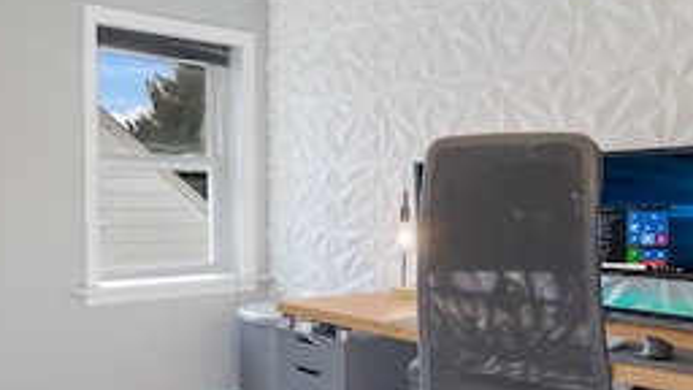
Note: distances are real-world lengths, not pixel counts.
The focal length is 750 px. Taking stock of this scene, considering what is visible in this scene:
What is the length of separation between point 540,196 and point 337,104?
6.81 feet

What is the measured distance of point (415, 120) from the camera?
341cm

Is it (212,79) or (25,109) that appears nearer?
(25,109)

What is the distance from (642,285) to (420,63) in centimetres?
131

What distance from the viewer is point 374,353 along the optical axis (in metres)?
2.68

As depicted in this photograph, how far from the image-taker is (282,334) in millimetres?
2844

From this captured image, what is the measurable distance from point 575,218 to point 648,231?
0.87 metres

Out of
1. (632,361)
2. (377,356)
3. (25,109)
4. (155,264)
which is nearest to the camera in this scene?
(632,361)

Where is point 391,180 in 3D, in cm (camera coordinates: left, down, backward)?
(-19, -7, -352)

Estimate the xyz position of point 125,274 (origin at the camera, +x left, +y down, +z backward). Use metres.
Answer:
(1.12, 0.40, -3.66)

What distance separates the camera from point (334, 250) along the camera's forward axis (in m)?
3.77

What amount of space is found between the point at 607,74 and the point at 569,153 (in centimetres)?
117

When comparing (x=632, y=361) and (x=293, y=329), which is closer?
(x=632, y=361)

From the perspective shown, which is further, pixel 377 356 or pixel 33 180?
pixel 33 180

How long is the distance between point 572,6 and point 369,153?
1133mm

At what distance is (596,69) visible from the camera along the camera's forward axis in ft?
9.25

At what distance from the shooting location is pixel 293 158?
3.98 meters

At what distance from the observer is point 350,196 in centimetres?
369

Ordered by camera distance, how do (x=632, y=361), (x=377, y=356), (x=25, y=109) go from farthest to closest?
(x=25, y=109) → (x=377, y=356) → (x=632, y=361)

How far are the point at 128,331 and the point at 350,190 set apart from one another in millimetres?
1268

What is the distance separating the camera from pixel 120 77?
3697 millimetres

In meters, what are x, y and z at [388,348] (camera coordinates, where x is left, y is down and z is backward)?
(-0.14, 0.55, -2.73)

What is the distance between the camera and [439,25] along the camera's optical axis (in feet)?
10.9
